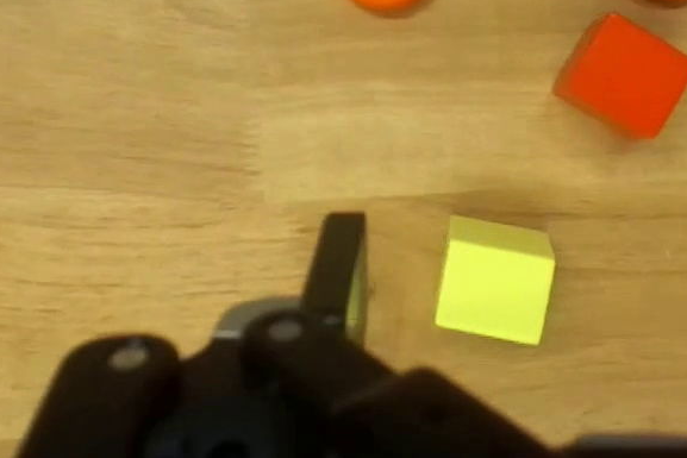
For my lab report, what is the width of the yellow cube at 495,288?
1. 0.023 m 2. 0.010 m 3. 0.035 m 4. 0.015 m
3
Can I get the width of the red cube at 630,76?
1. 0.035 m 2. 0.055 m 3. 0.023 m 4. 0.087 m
1
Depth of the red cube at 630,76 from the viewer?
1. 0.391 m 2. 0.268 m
2
